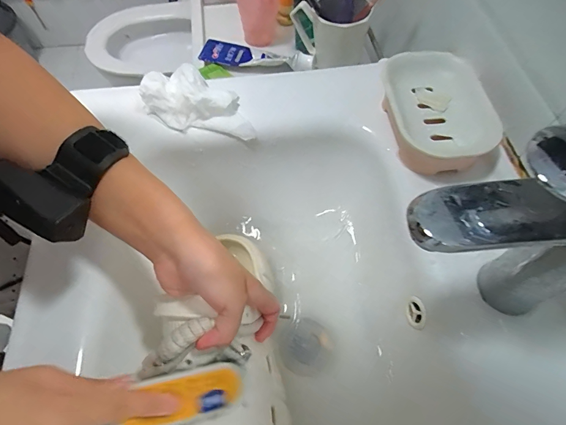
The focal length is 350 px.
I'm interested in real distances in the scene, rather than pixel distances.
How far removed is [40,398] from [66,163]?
0.155m

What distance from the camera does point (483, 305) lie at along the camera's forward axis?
0.303 m

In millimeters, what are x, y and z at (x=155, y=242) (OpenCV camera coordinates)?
(-97, 23, 269)

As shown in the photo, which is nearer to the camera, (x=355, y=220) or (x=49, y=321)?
(x=49, y=321)

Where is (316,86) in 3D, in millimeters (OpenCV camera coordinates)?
(40, -153, 428)

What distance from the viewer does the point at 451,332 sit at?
30.8 cm

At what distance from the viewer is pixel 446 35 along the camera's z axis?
0.524 meters

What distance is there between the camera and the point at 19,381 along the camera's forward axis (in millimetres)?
205

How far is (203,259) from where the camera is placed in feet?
0.851

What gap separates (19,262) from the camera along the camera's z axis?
1.558ft

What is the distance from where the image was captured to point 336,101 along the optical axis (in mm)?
410

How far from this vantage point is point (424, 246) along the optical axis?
0.190 m

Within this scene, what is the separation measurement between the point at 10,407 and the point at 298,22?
58.1cm

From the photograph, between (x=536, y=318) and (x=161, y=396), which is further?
(x=536, y=318)

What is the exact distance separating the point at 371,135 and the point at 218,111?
0.178 m

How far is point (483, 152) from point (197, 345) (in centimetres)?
30.3

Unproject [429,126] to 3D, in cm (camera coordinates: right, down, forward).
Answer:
(15.3, -9.0, 37.0)

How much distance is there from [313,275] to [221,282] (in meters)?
0.200

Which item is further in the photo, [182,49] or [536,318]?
[182,49]

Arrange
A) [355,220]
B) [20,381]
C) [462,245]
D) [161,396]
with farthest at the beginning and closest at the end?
1. [355,220]
2. [161,396]
3. [20,381]
4. [462,245]

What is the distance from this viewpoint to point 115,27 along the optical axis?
1189mm

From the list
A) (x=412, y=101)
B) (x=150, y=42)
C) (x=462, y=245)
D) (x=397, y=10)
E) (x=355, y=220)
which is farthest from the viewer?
(x=150, y=42)

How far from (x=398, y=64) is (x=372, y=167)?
4.63 inches
